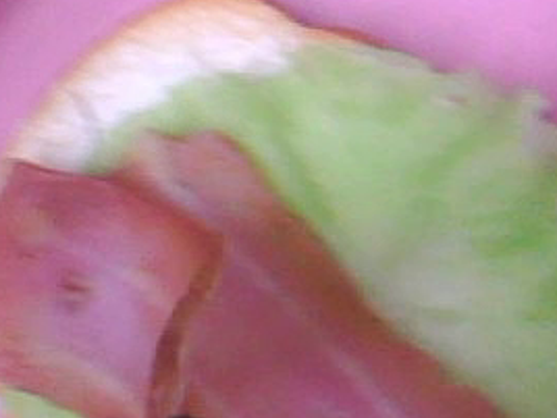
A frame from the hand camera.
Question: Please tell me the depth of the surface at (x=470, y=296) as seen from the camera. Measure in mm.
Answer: 193 mm

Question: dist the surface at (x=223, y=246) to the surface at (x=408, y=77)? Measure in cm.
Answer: 4.6 cm

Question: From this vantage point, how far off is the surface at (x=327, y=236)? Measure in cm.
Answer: 19.5 cm

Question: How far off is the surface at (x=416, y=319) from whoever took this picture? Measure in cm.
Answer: 19.4 cm

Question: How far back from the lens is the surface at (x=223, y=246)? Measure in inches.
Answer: 7.4 in

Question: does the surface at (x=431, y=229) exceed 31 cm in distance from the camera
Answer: no

